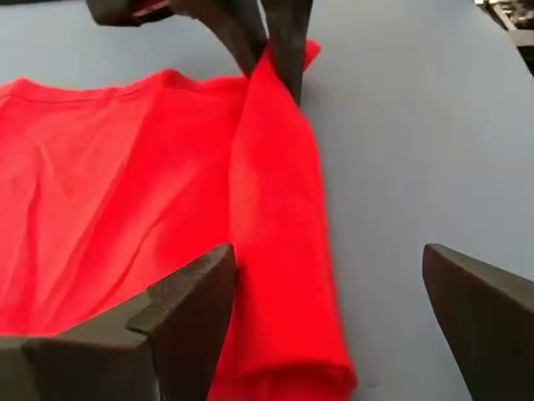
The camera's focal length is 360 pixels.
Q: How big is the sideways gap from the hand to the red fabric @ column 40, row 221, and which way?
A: left 5.5 inches
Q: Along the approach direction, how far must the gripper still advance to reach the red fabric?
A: 2.7 inches
